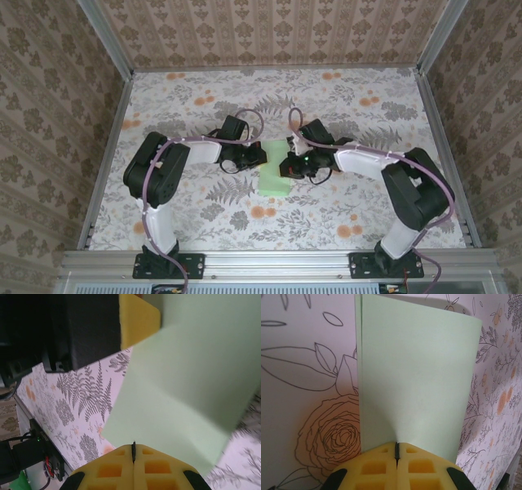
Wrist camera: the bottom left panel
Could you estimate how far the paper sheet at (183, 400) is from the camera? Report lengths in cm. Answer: 12 cm
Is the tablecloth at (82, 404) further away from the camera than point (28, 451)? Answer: No
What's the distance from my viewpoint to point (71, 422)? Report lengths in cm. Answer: 28 cm
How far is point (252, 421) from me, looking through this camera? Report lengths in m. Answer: 0.09 m
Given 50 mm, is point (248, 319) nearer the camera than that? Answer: No
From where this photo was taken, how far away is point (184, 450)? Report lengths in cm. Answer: 13 cm
